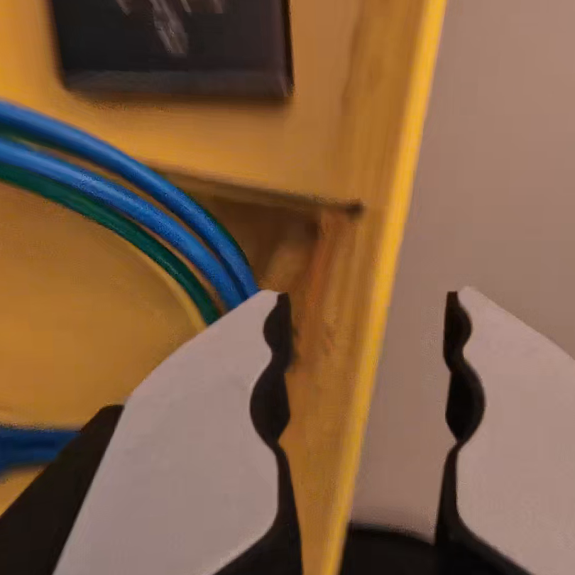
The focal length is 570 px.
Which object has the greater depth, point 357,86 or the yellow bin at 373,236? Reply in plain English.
Given point 357,86 and the yellow bin at 373,236, the farther one from the lens is point 357,86.
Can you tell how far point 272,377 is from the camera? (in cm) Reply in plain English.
Point 272,377 appears at a camera distance of 10.1 cm.
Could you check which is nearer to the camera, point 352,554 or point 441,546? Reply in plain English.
Of point 352,554 and point 441,546, nearest the camera position is point 441,546.
